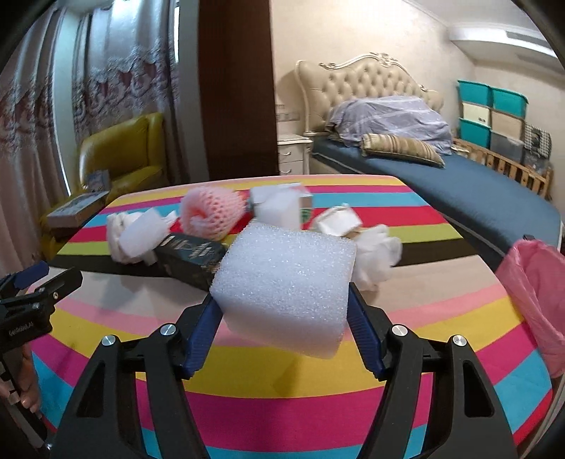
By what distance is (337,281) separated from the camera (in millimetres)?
88

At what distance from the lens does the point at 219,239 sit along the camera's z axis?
0.267 meters

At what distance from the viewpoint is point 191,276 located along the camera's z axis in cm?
19.8

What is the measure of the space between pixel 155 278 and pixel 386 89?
7.945 ft

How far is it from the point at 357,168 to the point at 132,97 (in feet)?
6.077

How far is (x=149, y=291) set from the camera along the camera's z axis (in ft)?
0.674

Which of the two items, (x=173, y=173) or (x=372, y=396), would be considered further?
(x=173, y=173)

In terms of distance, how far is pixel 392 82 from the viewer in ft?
5.442

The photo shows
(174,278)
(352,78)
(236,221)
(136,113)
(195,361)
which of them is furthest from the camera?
(352,78)

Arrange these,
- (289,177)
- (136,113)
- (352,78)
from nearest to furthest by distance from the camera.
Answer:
(289,177) < (136,113) < (352,78)

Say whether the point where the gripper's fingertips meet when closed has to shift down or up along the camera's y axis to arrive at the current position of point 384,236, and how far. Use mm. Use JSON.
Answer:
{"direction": "up", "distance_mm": 33}

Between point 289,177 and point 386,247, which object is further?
point 289,177

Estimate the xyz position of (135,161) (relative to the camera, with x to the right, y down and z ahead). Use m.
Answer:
(-1.051, -0.503, 1.210)

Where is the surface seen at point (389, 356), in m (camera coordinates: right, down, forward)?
(0.037, 0.044, 0.061)

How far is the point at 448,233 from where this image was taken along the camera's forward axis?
0.268m

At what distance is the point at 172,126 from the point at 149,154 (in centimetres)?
32.4

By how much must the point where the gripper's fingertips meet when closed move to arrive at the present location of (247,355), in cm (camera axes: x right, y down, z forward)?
(-3.0, 5.8, 1.9)

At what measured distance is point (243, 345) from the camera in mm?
157

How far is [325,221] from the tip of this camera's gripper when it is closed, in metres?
0.088

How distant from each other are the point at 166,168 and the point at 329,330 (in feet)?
6.015

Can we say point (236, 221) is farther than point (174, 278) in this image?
Yes

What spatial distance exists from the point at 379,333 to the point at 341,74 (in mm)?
2164

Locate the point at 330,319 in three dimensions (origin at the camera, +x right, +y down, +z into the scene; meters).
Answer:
(0.018, 0.034, 0.081)

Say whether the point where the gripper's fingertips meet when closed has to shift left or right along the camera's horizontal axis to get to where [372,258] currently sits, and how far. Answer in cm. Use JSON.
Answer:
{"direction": "right", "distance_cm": 7.0}

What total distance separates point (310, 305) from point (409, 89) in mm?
2684

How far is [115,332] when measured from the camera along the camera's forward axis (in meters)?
0.154

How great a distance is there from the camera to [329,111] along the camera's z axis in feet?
5.536
